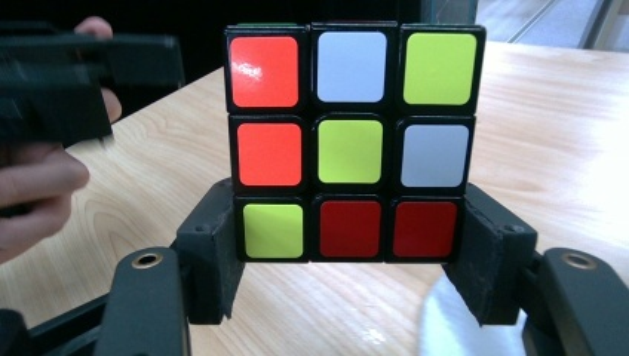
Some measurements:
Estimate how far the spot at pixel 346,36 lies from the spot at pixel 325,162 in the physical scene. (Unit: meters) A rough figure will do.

0.03 m.

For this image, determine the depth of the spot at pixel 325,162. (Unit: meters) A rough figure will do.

0.08 m.

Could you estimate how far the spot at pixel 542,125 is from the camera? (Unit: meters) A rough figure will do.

0.28 m.

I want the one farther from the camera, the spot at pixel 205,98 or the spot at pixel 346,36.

The spot at pixel 205,98.

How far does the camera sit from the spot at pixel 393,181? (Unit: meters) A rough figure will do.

0.08 m.

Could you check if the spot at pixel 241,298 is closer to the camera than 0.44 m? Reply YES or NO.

YES.

